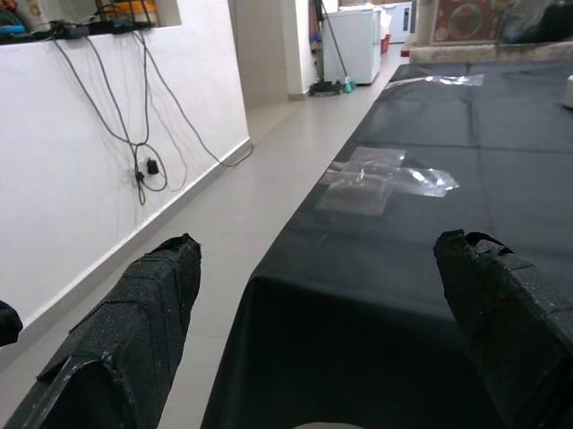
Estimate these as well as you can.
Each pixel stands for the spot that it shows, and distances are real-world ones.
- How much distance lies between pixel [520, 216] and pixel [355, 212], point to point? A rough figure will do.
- 0.12 meters
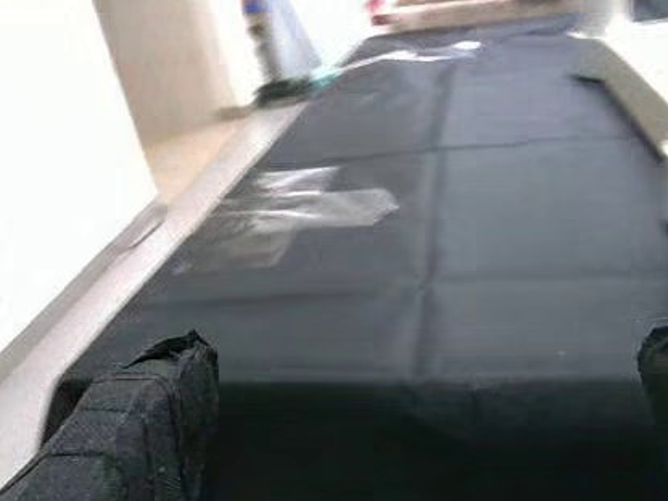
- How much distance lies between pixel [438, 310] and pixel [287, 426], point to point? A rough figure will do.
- 0.08 meters
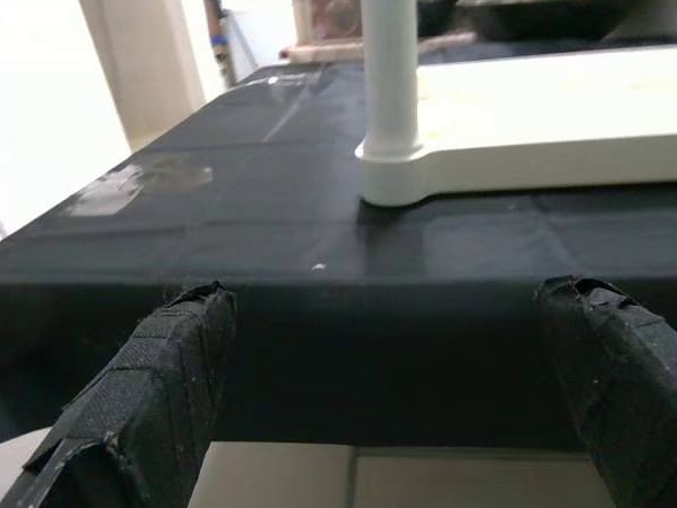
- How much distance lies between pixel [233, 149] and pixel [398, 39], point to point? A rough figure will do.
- 0.29 meters
